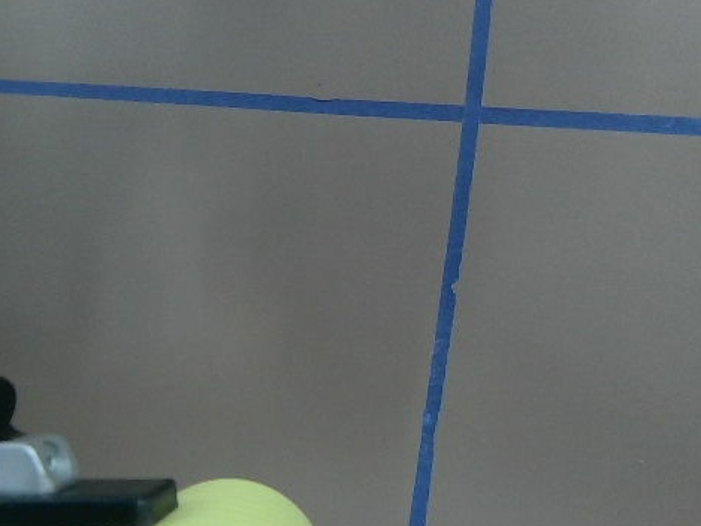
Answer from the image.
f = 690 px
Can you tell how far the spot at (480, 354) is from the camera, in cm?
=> 40.6
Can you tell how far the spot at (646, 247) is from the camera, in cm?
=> 38.3
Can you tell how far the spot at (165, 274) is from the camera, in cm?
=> 46.5
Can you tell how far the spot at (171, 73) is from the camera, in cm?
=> 46.7
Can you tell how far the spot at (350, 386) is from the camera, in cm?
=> 42.7
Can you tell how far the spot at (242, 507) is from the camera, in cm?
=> 17.1
